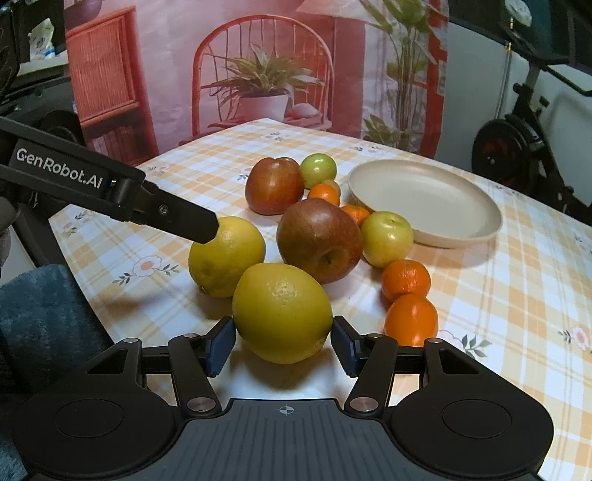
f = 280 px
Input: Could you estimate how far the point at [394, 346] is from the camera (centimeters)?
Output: Somewhere near 8.8 cm.
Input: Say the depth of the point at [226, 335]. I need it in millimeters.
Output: Roughly 119 mm from the viewpoint.
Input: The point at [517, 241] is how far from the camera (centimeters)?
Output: The depth is 24.8 cm.
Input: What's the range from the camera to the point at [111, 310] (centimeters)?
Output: Estimated at 20.1 cm.
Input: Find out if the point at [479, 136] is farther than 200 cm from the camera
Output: No
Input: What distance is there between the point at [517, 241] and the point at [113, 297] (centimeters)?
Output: approx 44.5 cm
